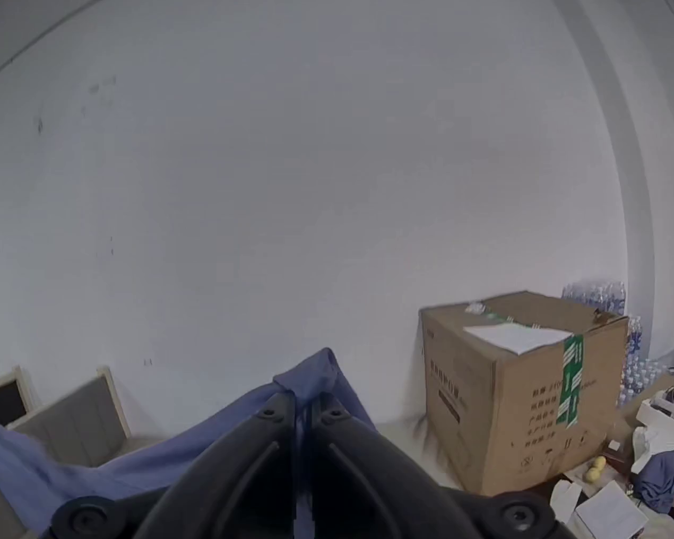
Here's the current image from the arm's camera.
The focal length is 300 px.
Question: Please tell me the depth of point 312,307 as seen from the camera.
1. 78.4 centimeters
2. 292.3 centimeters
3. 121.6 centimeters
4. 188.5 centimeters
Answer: 3. 121.6 centimeters

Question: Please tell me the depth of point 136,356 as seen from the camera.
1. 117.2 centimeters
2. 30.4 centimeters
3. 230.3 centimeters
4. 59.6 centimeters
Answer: 1. 117.2 centimeters

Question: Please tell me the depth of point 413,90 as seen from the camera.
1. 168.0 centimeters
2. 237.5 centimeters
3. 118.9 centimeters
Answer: 3. 118.9 centimeters

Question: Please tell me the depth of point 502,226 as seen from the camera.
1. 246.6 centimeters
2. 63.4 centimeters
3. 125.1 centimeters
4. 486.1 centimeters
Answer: 3. 125.1 centimeters

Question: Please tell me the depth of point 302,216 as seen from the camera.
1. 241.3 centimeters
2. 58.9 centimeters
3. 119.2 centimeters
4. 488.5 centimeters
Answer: 3. 119.2 centimeters

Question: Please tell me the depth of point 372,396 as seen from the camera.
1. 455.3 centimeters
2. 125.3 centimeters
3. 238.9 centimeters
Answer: 2. 125.3 centimeters

